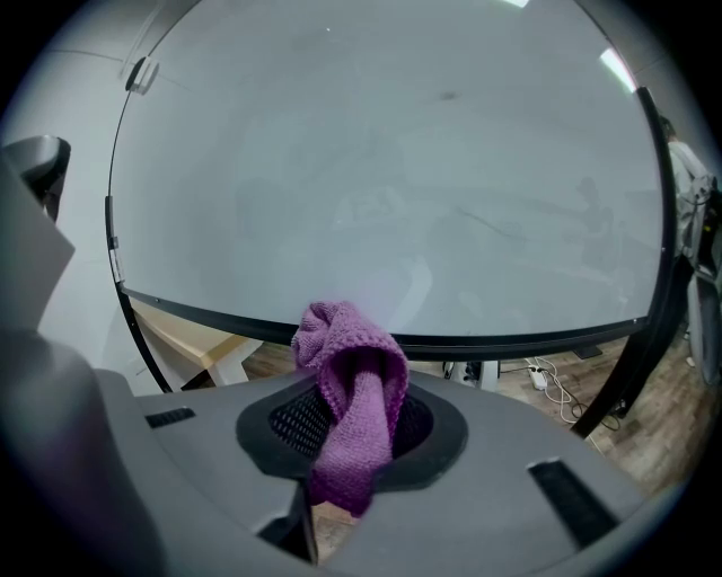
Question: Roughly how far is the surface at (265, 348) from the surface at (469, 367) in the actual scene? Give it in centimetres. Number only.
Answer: 137.3

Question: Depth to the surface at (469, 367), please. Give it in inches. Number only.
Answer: 26.7

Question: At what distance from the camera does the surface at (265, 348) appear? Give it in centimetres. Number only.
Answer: 120.0

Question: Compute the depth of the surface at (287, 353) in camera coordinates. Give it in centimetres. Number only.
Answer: 115.5

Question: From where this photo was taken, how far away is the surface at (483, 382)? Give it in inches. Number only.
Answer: 23.5

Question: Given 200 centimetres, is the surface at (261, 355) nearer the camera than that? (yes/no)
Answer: Yes.

